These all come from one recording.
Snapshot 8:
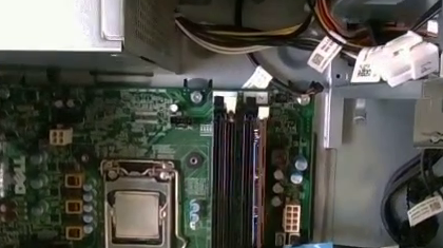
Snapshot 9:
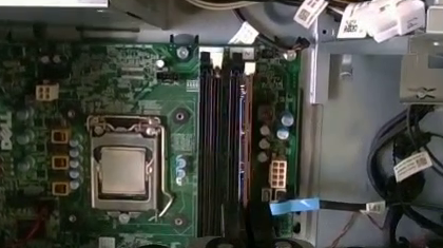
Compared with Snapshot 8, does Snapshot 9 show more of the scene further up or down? Down.
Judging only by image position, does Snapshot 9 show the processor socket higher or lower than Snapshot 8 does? Higher.
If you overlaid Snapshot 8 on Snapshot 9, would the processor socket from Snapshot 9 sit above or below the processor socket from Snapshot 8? Above.
